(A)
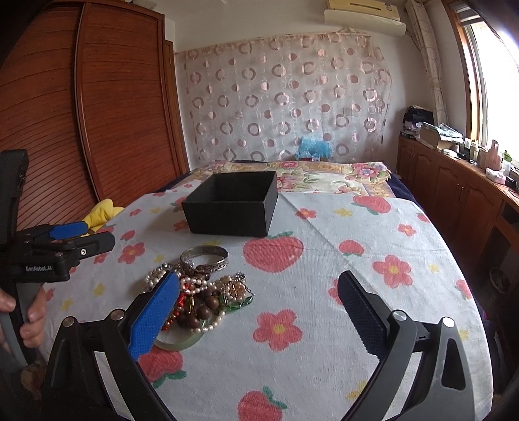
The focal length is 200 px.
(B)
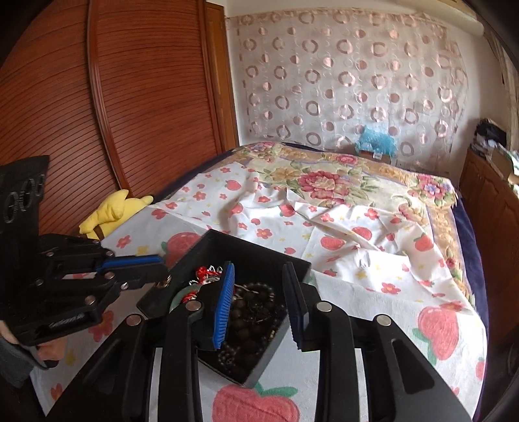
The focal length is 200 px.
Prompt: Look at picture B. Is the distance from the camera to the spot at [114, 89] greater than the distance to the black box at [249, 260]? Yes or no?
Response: Yes.

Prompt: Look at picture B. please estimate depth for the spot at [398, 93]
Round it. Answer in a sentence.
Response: From the look of it, the spot at [398, 93] is 113 cm from the camera.

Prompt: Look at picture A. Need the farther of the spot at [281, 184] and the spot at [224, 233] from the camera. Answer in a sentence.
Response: Ranking the spot at [281, 184] and the spot at [224, 233] by depth, the farther comes out as the spot at [281, 184].

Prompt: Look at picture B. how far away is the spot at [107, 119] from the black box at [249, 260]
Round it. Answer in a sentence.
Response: The 3D distance between the black box at [249, 260] and the spot at [107, 119] comes to 85 cm.

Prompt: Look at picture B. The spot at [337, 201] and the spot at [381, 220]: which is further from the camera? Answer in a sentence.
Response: Seen from the camera, of the spot at [337, 201] and the spot at [381, 220] the further one is the spot at [337, 201].

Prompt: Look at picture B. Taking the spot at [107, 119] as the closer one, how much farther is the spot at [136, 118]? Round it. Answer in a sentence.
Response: The spot at [136, 118] sits deeper in the scene than the spot at [107, 119], by 12 cm.

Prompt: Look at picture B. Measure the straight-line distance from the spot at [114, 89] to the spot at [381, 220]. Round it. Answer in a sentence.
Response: Measured point to point, the spot at [114, 89] and the spot at [381, 220] are 123 cm apart.

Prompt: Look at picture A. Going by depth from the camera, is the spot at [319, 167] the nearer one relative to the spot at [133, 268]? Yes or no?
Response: No.

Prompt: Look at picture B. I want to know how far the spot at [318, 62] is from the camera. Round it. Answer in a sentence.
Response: The distance from the camera to the spot at [318, 62] is 131 cm.

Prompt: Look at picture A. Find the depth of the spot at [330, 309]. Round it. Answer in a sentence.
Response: Seen from the camera, the spot at [330, 309] lies at a depth of 17 cm.

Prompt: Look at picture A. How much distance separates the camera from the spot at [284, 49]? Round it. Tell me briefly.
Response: The spot at [284, 49] is at a depth of 147 cm.

